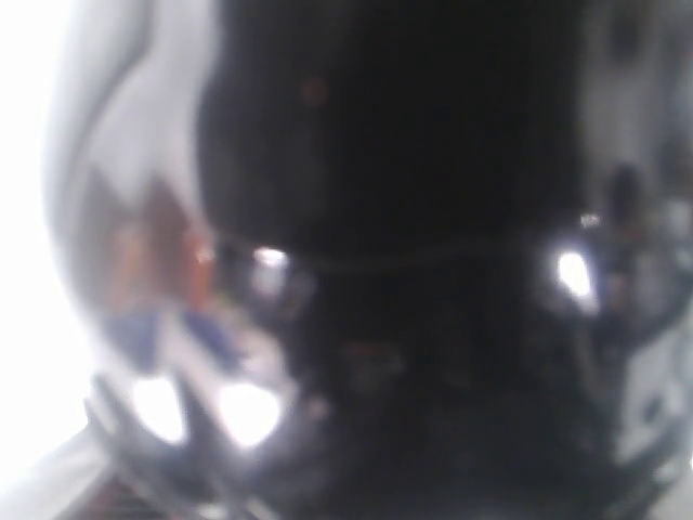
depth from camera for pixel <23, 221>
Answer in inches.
Looks like 10.8 in.
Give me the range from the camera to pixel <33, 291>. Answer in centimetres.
Roughly 24.0 cm from the viewpoint.
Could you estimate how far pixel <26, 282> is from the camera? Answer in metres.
Estimated at 0.243 m.
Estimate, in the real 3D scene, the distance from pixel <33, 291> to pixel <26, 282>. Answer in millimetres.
My estimate is 7 mm.
